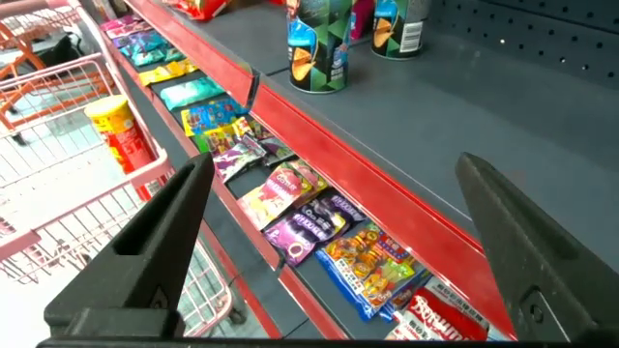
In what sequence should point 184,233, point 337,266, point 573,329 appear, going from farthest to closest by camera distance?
point 337,266
point 184,233
point 573,329

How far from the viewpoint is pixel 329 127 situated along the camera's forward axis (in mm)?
300

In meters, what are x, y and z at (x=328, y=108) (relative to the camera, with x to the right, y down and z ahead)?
(0.018, -0.067, 0.318)

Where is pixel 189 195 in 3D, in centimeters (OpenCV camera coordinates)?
(-3.9, 0.6, 10.2)

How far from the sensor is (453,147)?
0.925 ft

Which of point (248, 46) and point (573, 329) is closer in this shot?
point (573, 329)

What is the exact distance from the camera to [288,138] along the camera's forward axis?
0.334m

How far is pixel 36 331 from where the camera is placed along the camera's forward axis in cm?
108.5

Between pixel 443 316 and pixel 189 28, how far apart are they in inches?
24.92

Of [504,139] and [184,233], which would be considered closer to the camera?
[184,233]

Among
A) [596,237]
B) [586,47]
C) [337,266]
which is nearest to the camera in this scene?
[596,237]

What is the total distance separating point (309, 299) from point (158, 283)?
22.86 inches

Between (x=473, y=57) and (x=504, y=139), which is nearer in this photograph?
(x=504, y=139)

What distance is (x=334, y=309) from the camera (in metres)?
0.599

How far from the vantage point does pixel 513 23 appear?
1.331 feet

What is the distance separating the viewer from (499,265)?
0.098 m

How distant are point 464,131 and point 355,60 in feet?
0.553

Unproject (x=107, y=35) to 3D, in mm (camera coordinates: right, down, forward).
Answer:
(-979, -681, 1526)

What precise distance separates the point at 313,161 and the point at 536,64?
1.048 ft

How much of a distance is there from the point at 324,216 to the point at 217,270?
0.525 meters

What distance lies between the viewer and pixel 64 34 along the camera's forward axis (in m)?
2.281

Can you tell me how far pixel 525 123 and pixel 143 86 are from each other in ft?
4.183

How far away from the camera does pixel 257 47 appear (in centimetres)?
43.0
